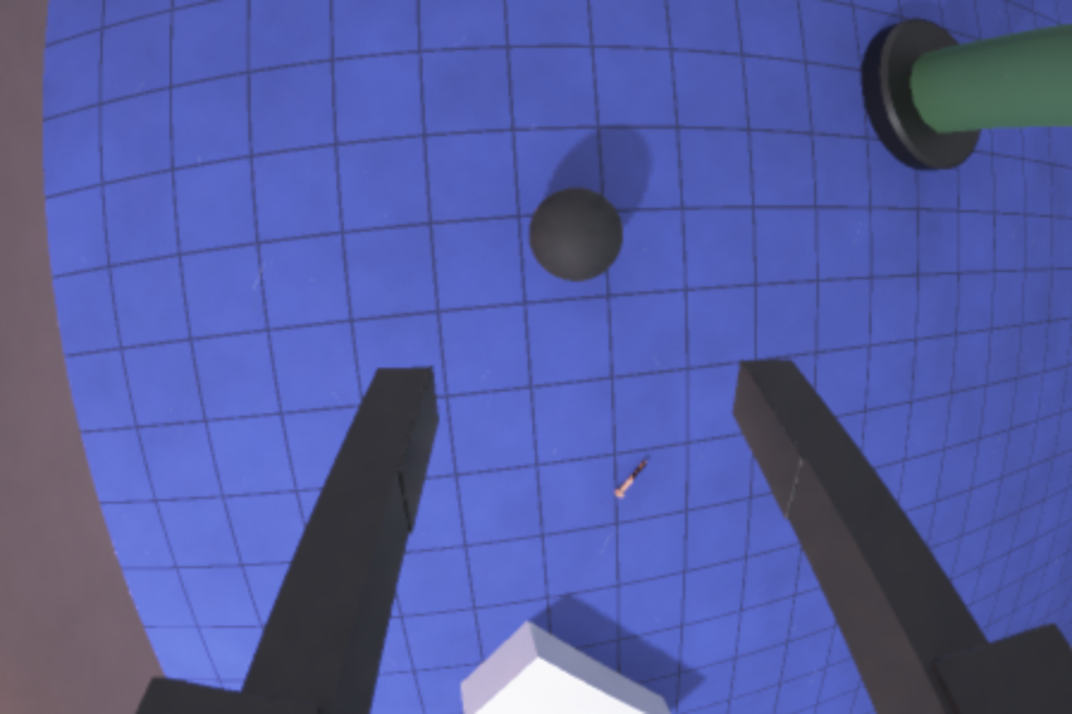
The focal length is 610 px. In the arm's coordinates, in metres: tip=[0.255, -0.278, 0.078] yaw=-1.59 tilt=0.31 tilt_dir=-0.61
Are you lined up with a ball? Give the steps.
Ball: at (576, 235)
Going straight down, the gripper lands at: (501, 303)
Error right in the image ~ 0.025 m
Error up in the image ~ 0.030 m
Image right, in the arm's axes = (cos(yaw), sin(yaw)) = (cos(-1.59), sin(-1.59)) = (-0.019, -1.000)
Image up, in the arm's axes = (-sin(yaw), cos(yaw)) = (1.000, -0.019)
Move = error right * image right + error up * image up = 0.025 * (-0.019, -1.000) + 0.030 * (1.000, -0.019) = (0.030, -0.026) m
Goal = tip + move = (0.255, -0.278) + (0.030, -0.026) = (0.285, -0.304) m
Length of the move = sqrt(0.030**2 + (-0.026)**2) = 0.040 m
Lined up (within 0.02 m)? 0.040 >= 0.02, so no
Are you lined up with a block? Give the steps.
Block: at (567, 708)
Going straight down, the gripper lands at: (501, 303)
Error right in the image ~ 0.023 m
Error up in the image ~ -0.211 m
Image right, in the arm's axes = (cos(yaw), sin(yaw)) = (cos(-1.59), sin(-1.59)) = (-0.019, -1.000)
Image up, in the arm's axes = (-sin(yaw), cos(yaw)) = (1.000, -0.019)
Move = error right * image right + error up * image up = 0.023 * (-0.019, -1.000) + (-0.211) * (1.000, -0.019) = (-0.211, -0.019) m
Goal = tip + move = (0.255, -0.278) + (-0.211, -0.019) = (0.044, -0.297) m
Length of the move = sqrt((-0.211)**2 + (-0.019)**2) = 0.212 m
Lined up (within 0.02 m)? 0.212 >= 0.02, so no
